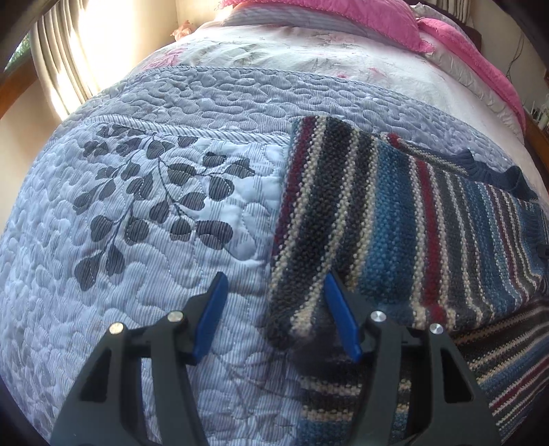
Prompt: closer to camera: the point at <166, 129> or the point at <220, 386>?
Response: the point at <220, 386>

Prompt: What's the depth to the blue quilted bed seen at <137, 213> (centimetres)?
Response: around 12.8 cm

Prompt: distance from camera to the point at <211, 212> (centimetres)?
Response: around 14.1 cm

Prompt: For this image, determine the depth of the point at <167, 232>. Measure in centimetres.
Response: around 12.8 cm

Prompt: Find the distance between the point at <408, 292> and the camera. Measure in centimetres.
Response: around 11.0 cm

